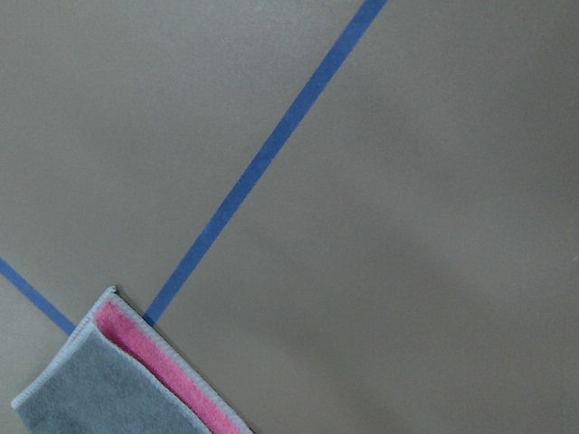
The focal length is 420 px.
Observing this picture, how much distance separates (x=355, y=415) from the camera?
25.6 cm

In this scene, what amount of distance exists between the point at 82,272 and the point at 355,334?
0.631ft

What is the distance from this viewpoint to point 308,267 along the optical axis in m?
0.25

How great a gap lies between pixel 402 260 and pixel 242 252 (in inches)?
3.85

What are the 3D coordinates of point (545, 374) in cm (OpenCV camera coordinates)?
(14.0, 8.8, 22.8)

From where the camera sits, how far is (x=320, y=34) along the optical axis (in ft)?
0.79

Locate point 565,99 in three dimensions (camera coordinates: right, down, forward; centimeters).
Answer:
(14.2, -5.9, 21.3)

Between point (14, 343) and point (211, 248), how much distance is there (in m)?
0.18

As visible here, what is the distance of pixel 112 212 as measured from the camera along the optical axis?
283mm

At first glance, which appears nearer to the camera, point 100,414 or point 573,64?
point 573,64

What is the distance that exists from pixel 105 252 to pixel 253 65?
0.528ft

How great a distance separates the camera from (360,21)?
23.3 centimetres

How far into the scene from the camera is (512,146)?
22.2cm

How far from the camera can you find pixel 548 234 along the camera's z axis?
222mm

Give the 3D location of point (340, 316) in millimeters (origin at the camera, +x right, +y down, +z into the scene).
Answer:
(31, 61, 253)

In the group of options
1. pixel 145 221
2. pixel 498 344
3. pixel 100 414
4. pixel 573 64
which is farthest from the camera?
pixel 100 414

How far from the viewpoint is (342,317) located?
0.829ft

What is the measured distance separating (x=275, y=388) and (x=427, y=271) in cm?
12.1

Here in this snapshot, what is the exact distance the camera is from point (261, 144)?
254 millimetres

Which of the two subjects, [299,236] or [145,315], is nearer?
[299,236]

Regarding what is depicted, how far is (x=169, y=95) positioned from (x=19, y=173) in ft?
0.43

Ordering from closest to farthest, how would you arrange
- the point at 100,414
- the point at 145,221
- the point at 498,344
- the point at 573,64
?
the point at 573,64, the point at 498,344, the point at 145,221, the point at 100,414

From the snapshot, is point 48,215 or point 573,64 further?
point 48,215
